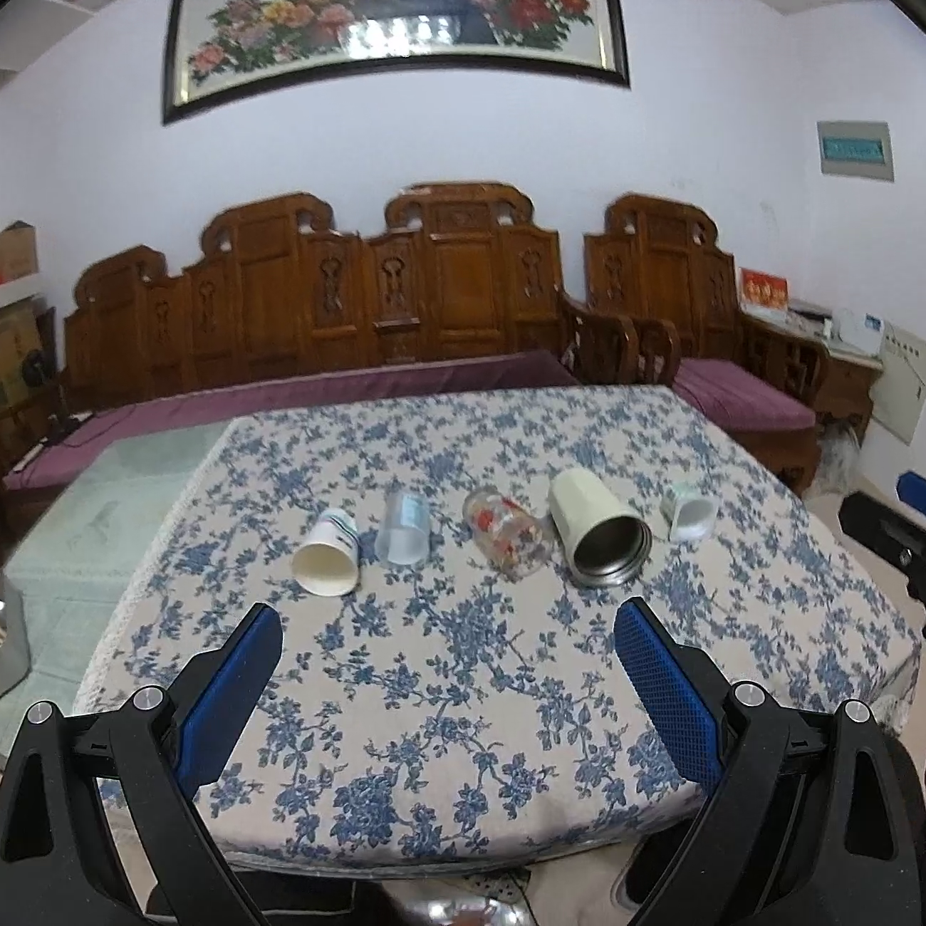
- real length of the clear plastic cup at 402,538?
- 8.2 centimetres.
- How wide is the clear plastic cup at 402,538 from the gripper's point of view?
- 5.4 centimetres.
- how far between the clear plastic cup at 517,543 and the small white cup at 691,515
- 22.2 centimetres.
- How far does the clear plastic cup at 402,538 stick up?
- 5.5 centimetres.
